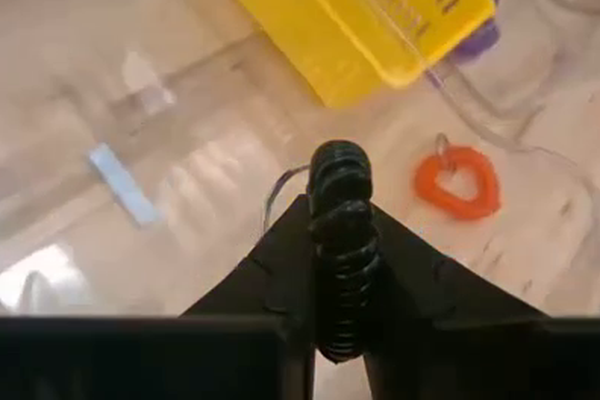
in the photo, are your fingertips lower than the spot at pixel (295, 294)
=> No.
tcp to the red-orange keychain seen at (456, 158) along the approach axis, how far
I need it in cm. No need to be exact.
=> 17 centimeters.
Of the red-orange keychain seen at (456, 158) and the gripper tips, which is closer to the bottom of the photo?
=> The gripper tips are nearer the bottom of the photo than the red-orange keychain seen at (456, 158).
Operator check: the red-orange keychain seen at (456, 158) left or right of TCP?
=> Right.
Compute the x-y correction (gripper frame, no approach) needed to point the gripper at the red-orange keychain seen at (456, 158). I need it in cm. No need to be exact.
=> Go 9 centimeters right and 6 centimeters down.
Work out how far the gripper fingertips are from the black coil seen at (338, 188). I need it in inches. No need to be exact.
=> 1 inch.
